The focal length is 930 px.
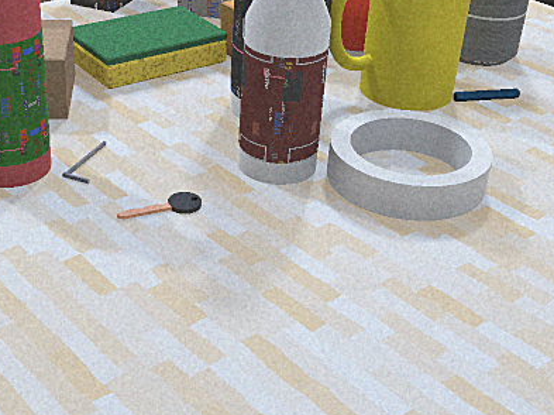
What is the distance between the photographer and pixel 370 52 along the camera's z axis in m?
0.69

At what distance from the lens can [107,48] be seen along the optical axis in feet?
2.26

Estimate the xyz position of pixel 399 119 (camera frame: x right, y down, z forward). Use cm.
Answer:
(8.1, -5.8, 62.3)

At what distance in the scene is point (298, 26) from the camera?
1.750ft

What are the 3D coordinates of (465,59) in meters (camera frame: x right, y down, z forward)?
(0.152, -0.119, 0.765)

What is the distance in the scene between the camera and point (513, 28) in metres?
0.75

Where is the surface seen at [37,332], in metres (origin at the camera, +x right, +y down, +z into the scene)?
(-0.117, 0.061, 0.449)

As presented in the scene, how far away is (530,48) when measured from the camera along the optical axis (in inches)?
31.81

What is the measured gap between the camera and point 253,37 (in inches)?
21.44

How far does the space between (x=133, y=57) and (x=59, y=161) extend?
0.419ft

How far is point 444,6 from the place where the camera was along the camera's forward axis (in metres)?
0.65

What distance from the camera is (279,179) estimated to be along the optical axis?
1.915 ft

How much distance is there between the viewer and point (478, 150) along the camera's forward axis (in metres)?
0.59
